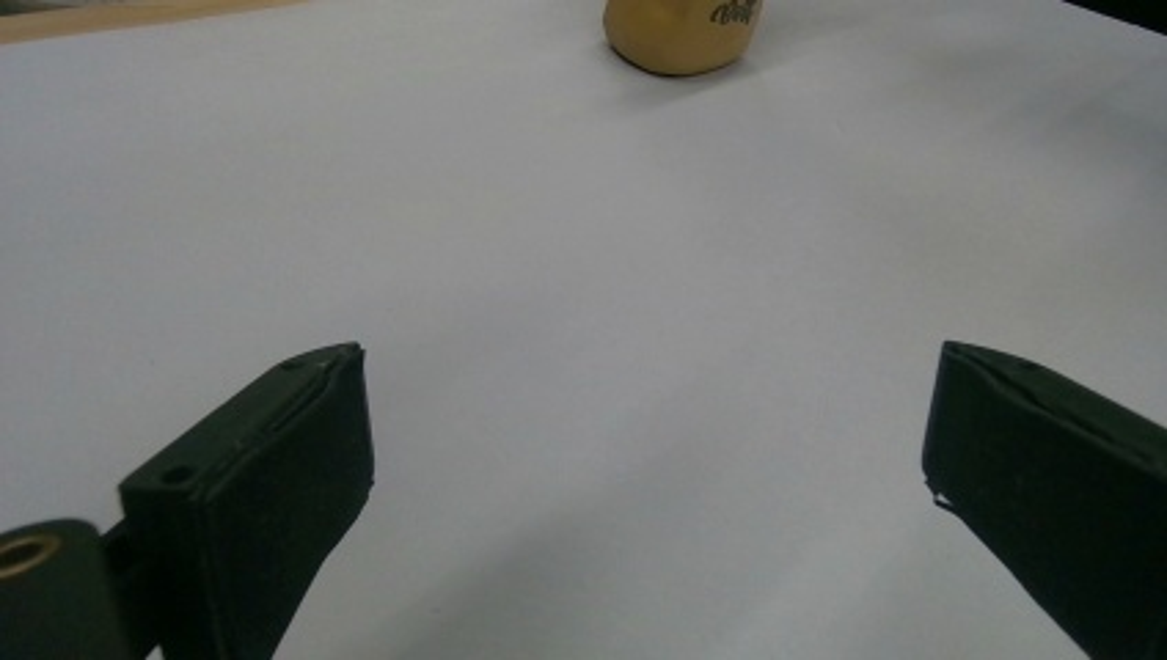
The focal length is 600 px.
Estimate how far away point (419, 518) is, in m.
0.144
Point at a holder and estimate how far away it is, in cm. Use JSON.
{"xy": [681, 34], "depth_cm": 29.9}
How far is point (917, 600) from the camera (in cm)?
14.1
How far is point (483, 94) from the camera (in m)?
0.288
